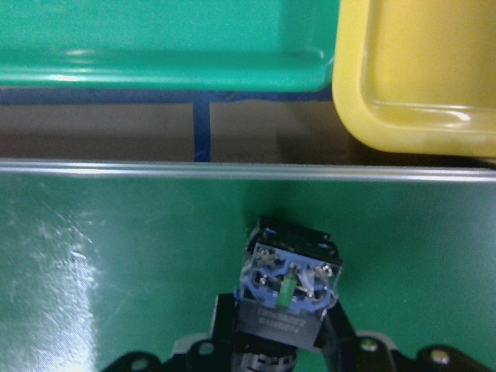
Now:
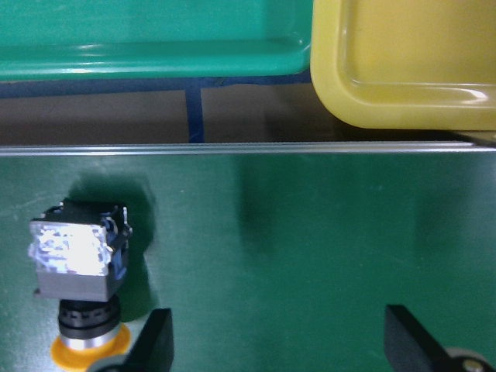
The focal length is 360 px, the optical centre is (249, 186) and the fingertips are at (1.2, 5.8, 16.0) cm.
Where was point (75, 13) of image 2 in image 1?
[77, 16]
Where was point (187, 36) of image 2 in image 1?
[198, 45]
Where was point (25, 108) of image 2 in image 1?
[16, 117]
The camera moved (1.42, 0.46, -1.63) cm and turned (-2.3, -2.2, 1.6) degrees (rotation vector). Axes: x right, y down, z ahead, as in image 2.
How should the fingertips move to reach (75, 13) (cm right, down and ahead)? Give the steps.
Same point in image 1: (77, 16)
Lens distortion: small
Corrected for the turn = (77, 16) rotated by (2.3, 2.2, -1.6) degrees = (86, 6)
Parallax in x = 86 - 75 = 11 px
Pixels from centre = 86 - 249 = -163 px
Depth = (focal length * move right - pixels from centre * move ahead) / parallax = (360 * 1.42 - (-163) * (-1.63)) / 11 = (511.2 - 265.69) / 11 = 245.51 / 11 = 22.3 cm
Right of the camera = (x - centre x) * depth / focal length = (75 - 249) * 22.3 / 360 = -10.8 cm
Down from the camera = (y - centre y) * depth / focal length = (13 - 186) * 22.3 / 360 = -10.7 cm
Offset = (right, down, depth) - fingertips = (-10.8, -10.7, 22.3) - (1.2, 5.8, 16.0) = (-12.0, -16.5, 6.3) cm
Would closing now pinch that exact spot? no
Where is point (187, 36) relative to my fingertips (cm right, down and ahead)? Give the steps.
Same point in image 1: (198, 45)
Lens distortion: small
Corrected for the turn = (198, 45) rotated by (2.3, 2.2, -1.6) degrees = (207, 30)
Parallax in x = 207 - 187 = 20 px
Pixels from centre = 207 - 249 = -42 px
Depth = (focal length * move right - pixels from centre * move ahead) / parallax = (360 * 1.42 - (-42) * (-1.63)) / 20 = (511.2 - 68.46) / 20 = 442.74 / 20 = 22.1 cm
Right of the camera = (x - centre x) * depth / focal length = (187 - 249) * 22.1 / 360 = -3.8 cm
Down from the camera = (y - centre y) * depth / focal length = (36 - 186) * 22.1 / 360 = -9.2 cm
Offset = (right, down, depth) - fingertips = (-3.8, -9.2, 22.1) - (1.2, 5.8, 16.0) = (-5.0, -15.0, 6.1) cm
Would closing now pinch that exact spot? no
